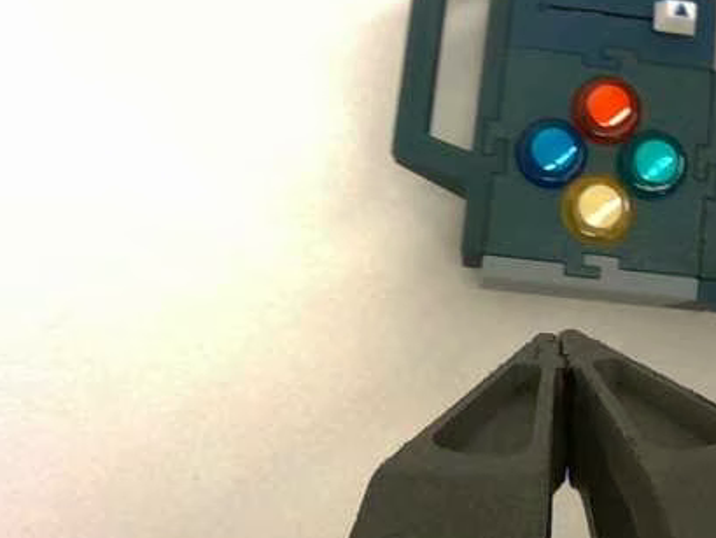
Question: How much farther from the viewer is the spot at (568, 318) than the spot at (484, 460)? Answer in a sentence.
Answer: The spot at (568, 318) is farther by 328 mm.

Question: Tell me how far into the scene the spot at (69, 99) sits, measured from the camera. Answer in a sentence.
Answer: I'd estimate 465 mm.

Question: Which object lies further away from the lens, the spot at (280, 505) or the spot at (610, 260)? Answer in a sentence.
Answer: The more distant is the spot at (280, 505).

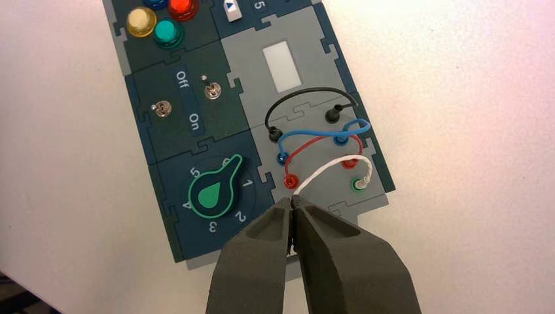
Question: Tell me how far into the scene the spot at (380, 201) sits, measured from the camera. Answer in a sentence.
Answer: I'd estimate 253 mm.

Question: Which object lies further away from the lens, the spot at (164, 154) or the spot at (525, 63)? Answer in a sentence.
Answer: The more distant is the spot at (525, 63).

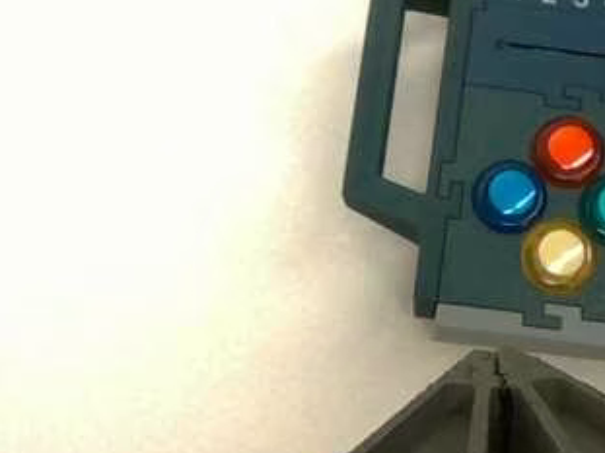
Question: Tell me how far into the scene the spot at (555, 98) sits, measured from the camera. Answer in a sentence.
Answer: I'd estimate 367 mm.

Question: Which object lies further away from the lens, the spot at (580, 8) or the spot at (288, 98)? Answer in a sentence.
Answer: The more distant is the spot at (288, 98).

